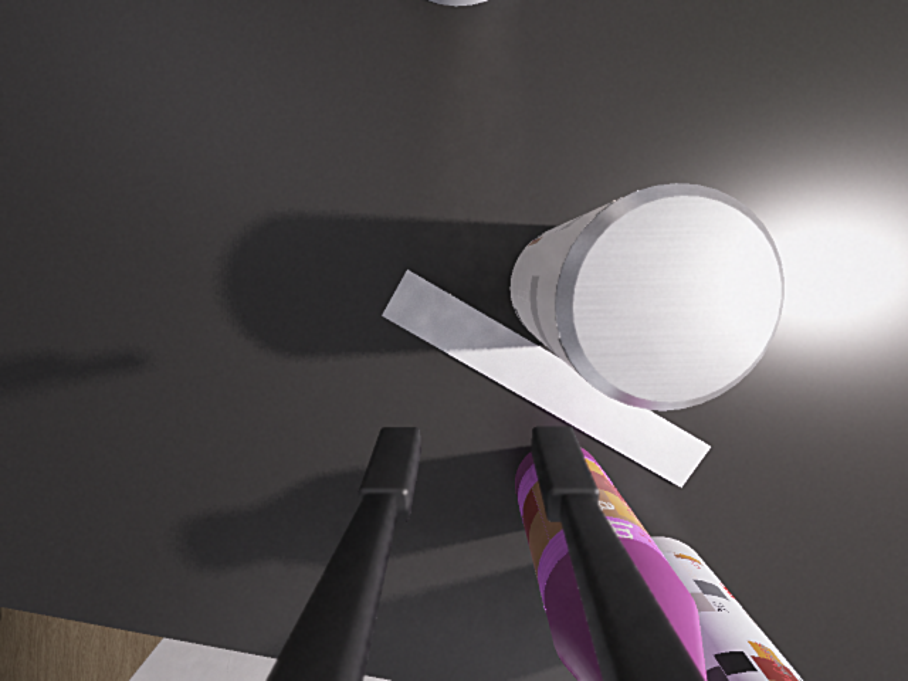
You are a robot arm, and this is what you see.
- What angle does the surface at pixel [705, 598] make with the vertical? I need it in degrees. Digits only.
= 0
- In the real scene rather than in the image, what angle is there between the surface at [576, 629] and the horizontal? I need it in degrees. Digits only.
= 66
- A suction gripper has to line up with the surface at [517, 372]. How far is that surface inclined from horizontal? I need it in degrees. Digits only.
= 0
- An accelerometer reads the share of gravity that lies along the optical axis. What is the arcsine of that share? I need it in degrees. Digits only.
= 81
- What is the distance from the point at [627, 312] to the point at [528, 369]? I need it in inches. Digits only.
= 5
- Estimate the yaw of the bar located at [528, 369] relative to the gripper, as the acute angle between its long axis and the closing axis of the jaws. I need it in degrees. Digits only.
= 31
